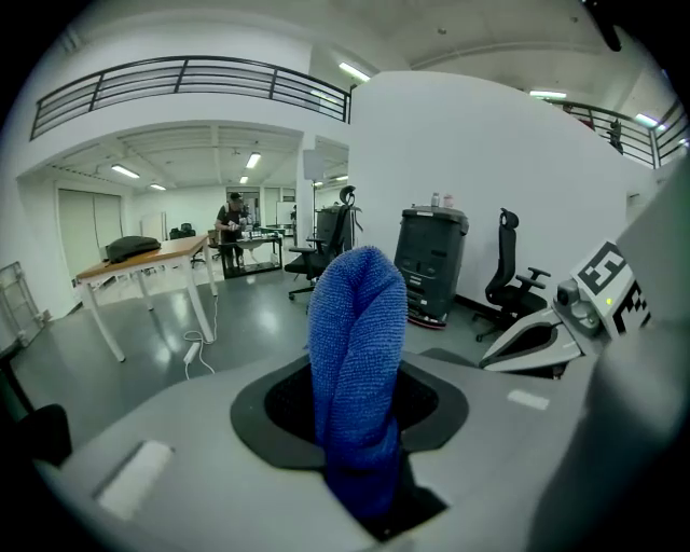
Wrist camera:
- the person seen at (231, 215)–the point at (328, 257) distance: 194.3 centimetres
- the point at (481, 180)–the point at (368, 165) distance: 177.6 centimetres
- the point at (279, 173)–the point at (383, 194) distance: 420.6 centimetres
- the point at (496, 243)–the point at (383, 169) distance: 187.3 centimetres
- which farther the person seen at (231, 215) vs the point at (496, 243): the person seen at (231, 215)
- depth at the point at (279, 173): 470.5 centimetres
